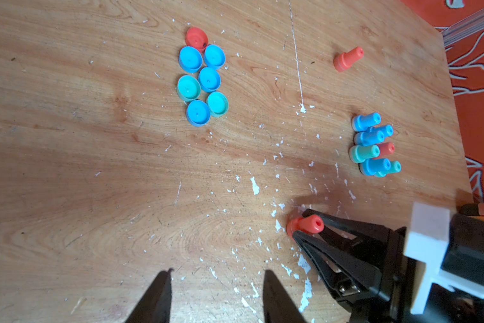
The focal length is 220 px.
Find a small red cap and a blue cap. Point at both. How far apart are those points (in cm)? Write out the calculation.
Small red cap: at (197, 39), depth ~ 25.4 cm
Blue cap: at (190, 59), depth ~ 24.6 cm
Gap across the image ~ 2.6 cm
Depth gap = 25.4 - 24.6 = 0.8 cm
Straight-line distance = sqrt(gap across the image**2 + depth gap**2) = sqrt(2.6**2 + 0.8**2) = 2.7 cm
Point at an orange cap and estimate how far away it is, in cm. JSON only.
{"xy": [346, 59], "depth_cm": 35.0}
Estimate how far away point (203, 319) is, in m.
0.21
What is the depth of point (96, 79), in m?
0.20
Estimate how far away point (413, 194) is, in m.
0.40
